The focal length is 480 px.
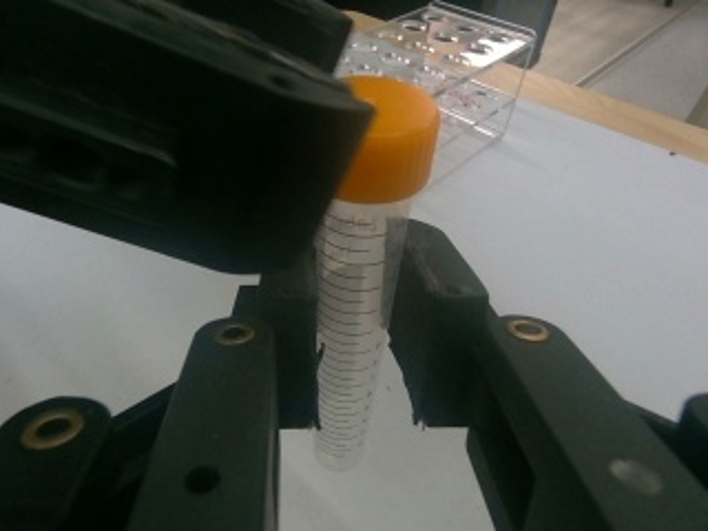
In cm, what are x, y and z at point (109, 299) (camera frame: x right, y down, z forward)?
(-11.9, 1.7, 22.6)

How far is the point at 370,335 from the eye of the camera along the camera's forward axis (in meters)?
0.088

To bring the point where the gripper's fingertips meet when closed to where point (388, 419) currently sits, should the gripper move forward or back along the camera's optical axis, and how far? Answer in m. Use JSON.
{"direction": "forward", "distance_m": 0.083}

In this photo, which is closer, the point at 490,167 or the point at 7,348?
the point at 7,348

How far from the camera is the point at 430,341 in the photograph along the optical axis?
0.257 ft

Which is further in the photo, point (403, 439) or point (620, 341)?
point (620, 341)

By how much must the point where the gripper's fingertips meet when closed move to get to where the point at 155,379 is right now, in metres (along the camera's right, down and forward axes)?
(-0.085, 0.042, 0.086)

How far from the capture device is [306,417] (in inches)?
3.14

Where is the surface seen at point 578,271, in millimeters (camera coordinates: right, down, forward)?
(118, 3, 263)

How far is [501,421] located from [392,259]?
29 millimetres

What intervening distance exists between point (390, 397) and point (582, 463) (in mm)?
156

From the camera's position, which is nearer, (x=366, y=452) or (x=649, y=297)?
(x=366, y=452)

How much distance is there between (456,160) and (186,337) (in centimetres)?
20.9

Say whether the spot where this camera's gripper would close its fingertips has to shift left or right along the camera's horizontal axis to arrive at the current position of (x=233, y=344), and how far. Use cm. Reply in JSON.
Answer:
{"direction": "left", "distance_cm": 1.8}

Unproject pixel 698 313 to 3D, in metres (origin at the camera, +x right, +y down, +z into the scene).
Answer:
(0.168, 0.023, 0.248)

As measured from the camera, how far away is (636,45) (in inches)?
90.70

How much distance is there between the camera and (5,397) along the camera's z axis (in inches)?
7.37

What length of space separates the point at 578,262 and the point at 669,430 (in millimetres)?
217

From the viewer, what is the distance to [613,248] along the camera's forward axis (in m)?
0.277

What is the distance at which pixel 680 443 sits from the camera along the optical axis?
0.064m

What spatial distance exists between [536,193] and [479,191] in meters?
0.036

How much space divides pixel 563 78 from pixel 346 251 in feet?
7.323

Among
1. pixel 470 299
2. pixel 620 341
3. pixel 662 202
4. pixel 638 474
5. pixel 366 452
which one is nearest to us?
pixel 638 474

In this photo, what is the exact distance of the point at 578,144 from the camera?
0.350 meters

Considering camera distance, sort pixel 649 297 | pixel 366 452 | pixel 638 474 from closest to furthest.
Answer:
pixel 638 474 < pixel 366 452 < pixel 649 297

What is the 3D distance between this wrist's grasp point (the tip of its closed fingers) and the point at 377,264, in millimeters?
36

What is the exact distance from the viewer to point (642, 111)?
0.435 m
